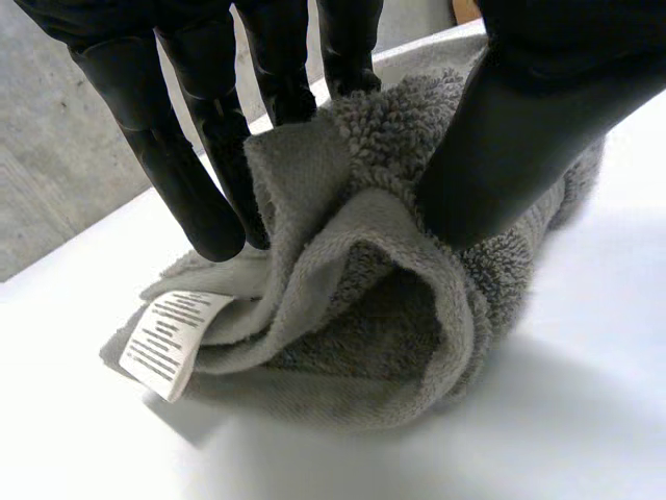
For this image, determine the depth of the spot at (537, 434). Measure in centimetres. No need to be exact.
16cm
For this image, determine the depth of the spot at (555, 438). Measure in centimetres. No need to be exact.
16cm
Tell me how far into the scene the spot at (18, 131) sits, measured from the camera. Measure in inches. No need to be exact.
21in
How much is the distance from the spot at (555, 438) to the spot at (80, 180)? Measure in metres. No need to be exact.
0.63m
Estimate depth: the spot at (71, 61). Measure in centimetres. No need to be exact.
56cm
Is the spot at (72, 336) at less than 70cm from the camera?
yes
